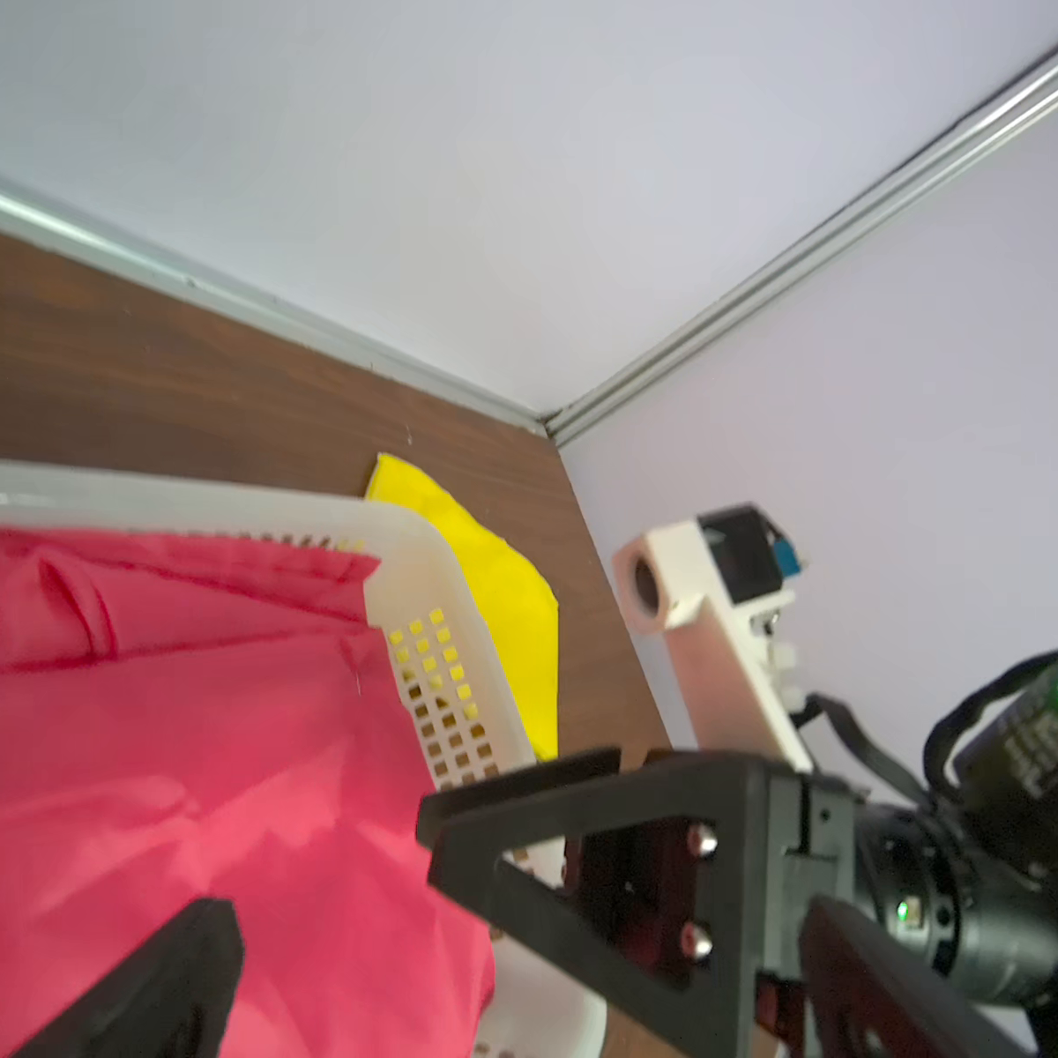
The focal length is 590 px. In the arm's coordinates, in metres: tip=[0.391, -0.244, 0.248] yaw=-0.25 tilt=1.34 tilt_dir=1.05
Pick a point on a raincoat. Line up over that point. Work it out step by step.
Raincoat: pixel (33, 778)
Where the gripper would land: (23, 1033)
Gap right in the image: about -0.049 m
Gap up in the image: about 0.040 m
Image right, in the arm's axes = (cos(yaw), sin(yaw)) = (cos(-0.25), sin(-0.25)) = (0.969, -0.247)
Image up, in the arm's axes = (-sin(yaw), cos(yaw)) = (0.247, 0.969)
Move = gap right * image right + gap up * image up = -0.049 * (0.969, -0.247) + 0.040 * (0.247, 0.969) = (-0.038, 0.051) m
Target = tip + move = (0.391, -0.244) + (-0.038, 0.051) = (0.353, -0.193) m
Distance to move = sqrt((-0.038)^2 + 0.051^2) = 0.064 m
Lined up already (within 0.02 m)? 0.064 >= 0.02, so no
